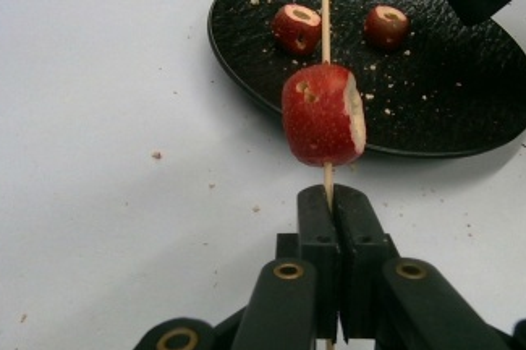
Prompt: Compared with the spot now at the image centre, does the black textured plate near <449, 91> slip out of the picture later or earlier when the camera turns left?
Response: earlier

Prompt: To keep the part of the black textured plate near <449, 91> in the shot while discarding one half, right or left, which half goes?
Response: left

